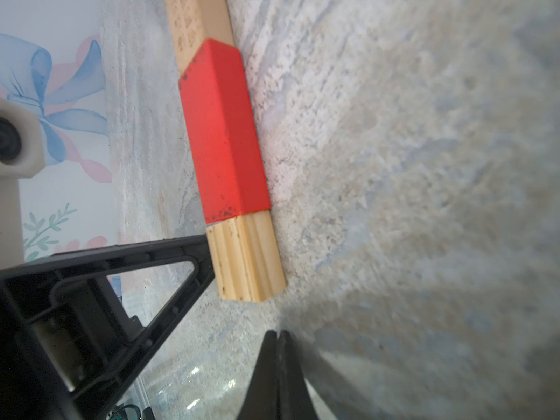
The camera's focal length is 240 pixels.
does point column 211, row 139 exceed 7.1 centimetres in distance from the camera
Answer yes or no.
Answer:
Yes
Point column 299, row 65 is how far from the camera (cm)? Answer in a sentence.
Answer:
The estimated depth of point column 299, row 65 from the camera is 7.5 centimetres.
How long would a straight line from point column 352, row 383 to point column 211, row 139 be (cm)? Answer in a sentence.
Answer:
As the crow flies, point column 352, row 383 to point column 211, row 139 is 9.3 centimetres.
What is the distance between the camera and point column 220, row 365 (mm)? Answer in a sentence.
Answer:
Point column 220, row 365 has a depth from the camera of 145 millimetres.
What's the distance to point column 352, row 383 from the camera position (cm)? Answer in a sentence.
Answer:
The camera is separated from point column 352, row 383 by 7.6 centimetres.
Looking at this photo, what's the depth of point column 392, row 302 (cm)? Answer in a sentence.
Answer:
Looking through the camera, point column 392, row 302 is about 6.3 centimetres away.
